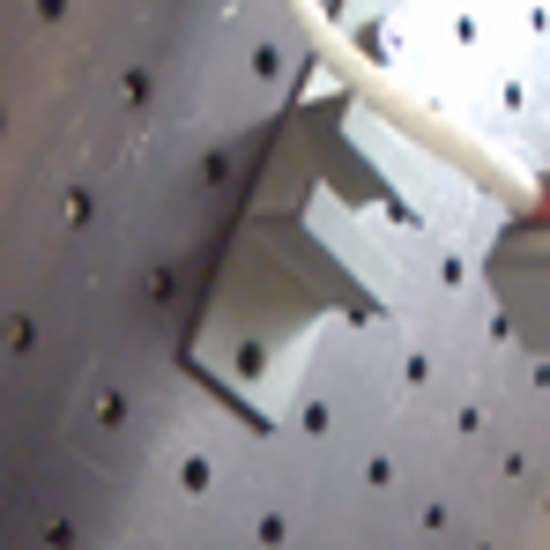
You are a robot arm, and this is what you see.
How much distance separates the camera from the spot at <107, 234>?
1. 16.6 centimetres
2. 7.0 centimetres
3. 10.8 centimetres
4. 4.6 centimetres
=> 1.
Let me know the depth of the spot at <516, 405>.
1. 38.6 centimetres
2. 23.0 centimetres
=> 2.
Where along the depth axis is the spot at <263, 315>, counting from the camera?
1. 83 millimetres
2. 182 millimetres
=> 2.
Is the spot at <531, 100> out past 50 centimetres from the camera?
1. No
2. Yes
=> 1.
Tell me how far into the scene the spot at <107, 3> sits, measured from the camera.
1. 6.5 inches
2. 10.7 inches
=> 1.
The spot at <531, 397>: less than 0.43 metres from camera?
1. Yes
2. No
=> 1.
